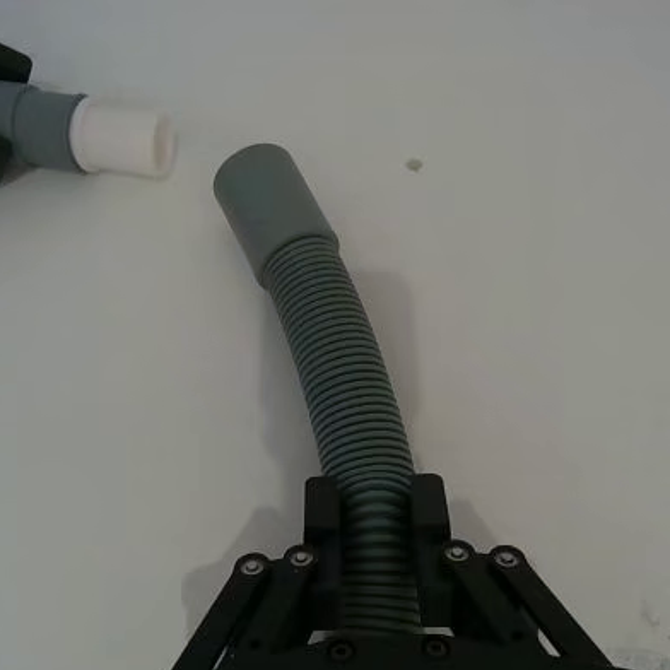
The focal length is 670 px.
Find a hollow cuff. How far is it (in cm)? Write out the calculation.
Position in the image: (262, 199)
Edges: (232, 230), (308, 189)
Span in the image = sqrt((308 - 232)^2 + (230 - 189)^2) = 86 px
Actual span ≈ 2.5 cm
Distance from the camera = focal length * actual span / span in the image = 670 * 2.5 / 86 = 19.5 cm
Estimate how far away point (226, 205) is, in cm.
19.9
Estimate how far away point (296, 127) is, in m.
0.233
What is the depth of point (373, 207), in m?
0.220
